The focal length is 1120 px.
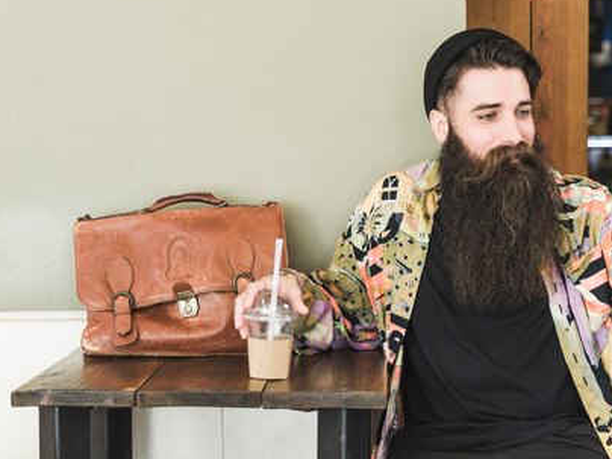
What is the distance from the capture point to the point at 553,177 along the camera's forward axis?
2.29 metres

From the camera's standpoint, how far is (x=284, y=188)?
8.46ft

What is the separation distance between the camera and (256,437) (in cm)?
261

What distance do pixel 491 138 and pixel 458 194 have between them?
0.14 meters

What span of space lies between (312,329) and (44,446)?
0.57m

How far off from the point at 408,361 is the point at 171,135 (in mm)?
761

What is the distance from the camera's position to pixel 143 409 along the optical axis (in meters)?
2.65

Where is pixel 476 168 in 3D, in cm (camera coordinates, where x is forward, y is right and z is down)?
(232, 36, -13)

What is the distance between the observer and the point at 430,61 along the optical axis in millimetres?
2368

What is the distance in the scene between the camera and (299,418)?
8.58 ft

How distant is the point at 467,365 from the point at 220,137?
79 centimetres

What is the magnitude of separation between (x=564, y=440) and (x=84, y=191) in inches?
47.5

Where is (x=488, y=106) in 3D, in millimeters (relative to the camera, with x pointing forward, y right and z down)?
(2291, 376, -253)

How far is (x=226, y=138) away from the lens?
2.57m

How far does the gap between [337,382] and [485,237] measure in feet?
1.65

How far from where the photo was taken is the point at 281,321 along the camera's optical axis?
208 centimetres

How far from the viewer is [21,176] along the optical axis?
2606 mm

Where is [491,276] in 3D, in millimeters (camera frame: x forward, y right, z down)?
(2226, 372, 94)
